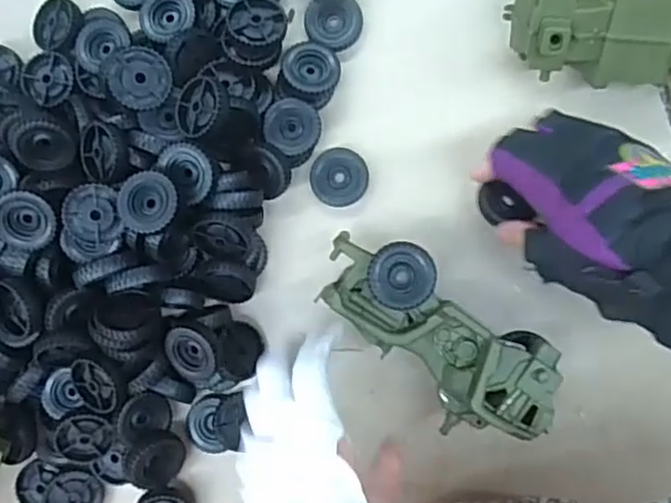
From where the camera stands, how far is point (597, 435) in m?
0.49

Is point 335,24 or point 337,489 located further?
point 335,24

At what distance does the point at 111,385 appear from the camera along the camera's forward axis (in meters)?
0.47

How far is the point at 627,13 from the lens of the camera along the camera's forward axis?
0.42 meters

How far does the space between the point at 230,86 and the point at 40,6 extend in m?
0.18

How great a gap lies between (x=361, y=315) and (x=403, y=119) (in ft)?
0.55

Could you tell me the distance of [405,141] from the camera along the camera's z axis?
51.2 centimetres

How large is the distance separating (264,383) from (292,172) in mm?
185

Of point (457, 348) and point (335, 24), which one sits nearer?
point (457, 348)

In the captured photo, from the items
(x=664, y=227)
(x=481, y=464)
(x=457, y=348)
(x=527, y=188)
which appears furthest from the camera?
(x=481, y=464)

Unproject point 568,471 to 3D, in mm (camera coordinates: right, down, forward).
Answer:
(173, 164, 487)

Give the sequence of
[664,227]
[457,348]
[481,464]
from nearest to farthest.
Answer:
[664,227]
[457,348]
[481,464]

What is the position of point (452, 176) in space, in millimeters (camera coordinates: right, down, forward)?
(90, -58, 507)

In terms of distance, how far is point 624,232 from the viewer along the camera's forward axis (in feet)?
1.17

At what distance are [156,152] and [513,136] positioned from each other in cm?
24.7

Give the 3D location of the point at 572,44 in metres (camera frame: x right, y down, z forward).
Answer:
(0.157, -0.137, 0.433)

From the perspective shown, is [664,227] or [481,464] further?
[481,464]

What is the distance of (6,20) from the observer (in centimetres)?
53.1

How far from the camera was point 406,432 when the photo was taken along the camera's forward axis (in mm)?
505

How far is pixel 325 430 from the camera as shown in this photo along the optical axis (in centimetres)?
36.4

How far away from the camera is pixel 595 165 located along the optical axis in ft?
1.25

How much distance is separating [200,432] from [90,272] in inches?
6.07

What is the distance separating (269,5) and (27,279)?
0.27 meters
